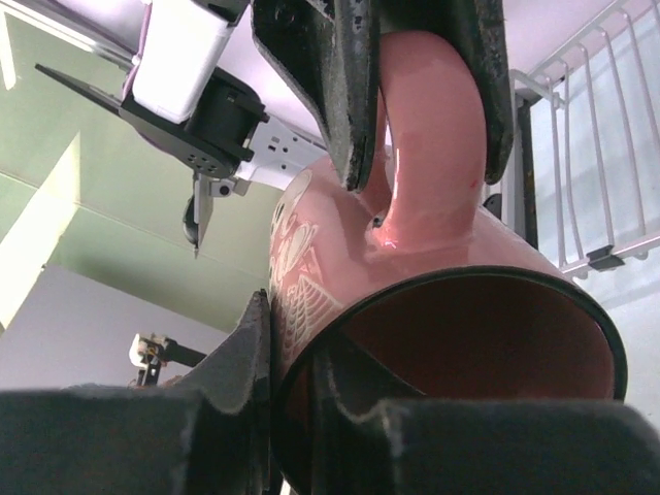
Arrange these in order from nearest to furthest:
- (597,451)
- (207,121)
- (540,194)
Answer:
(597,451) → (207,121) → (540,194)

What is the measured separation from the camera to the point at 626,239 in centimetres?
42.6

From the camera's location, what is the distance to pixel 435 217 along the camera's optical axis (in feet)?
0.311

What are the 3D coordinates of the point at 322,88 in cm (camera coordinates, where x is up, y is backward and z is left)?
(4.3, -11.9, 0.2)

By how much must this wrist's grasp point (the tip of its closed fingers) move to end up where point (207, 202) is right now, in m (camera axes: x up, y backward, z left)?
(0.107, -0.728, 0.234)

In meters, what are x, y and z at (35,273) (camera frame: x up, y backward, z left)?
(-0.134, -2.152, 1.504)

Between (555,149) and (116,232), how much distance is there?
161.1cm

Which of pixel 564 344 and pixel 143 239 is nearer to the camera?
pixel 564 344

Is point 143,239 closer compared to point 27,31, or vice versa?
point 27,31

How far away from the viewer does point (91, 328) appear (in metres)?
2.033

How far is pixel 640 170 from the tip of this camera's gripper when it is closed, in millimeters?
438

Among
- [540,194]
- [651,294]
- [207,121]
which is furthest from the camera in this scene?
[540,194]

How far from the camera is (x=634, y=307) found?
39.4 centimetres

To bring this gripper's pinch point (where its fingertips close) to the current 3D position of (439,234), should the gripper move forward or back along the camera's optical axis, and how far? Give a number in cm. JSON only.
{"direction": "back", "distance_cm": 5.2}

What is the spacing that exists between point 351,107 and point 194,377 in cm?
6.0

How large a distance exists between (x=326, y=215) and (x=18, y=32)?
119.8 cm

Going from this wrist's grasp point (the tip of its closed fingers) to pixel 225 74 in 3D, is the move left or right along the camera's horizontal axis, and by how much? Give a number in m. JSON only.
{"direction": "left", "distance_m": 0.095}

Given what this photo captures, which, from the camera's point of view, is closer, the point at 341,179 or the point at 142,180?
the point at 341,179

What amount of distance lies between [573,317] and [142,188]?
152.2 centimetres

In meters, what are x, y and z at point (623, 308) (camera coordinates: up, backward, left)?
(-0.053, -0.403, -0.254)

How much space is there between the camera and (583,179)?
0.507 meters

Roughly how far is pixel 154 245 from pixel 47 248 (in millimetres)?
591

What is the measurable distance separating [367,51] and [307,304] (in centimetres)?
5.4

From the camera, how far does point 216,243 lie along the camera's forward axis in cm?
166.0

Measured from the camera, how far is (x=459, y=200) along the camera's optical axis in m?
0.094

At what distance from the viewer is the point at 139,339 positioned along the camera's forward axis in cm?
105.1

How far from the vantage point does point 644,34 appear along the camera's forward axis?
0.515 metres
